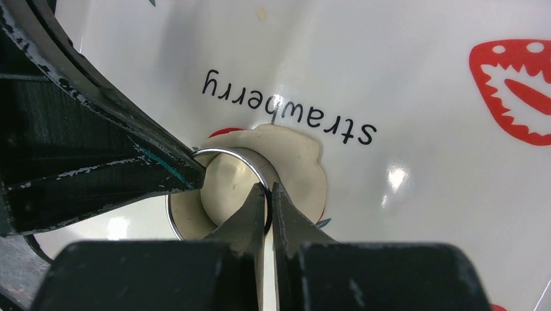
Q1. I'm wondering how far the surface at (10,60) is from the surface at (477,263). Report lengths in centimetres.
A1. ~21.1 cm

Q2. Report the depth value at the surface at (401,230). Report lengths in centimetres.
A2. ~15.5 cm

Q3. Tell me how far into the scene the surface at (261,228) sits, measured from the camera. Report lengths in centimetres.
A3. ~8.6 cm

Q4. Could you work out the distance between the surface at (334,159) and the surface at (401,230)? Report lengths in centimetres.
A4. ~5.3 cm

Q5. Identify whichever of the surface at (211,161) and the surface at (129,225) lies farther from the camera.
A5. The surface at (129,225)

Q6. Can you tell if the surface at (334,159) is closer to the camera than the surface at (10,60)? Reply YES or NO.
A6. NO

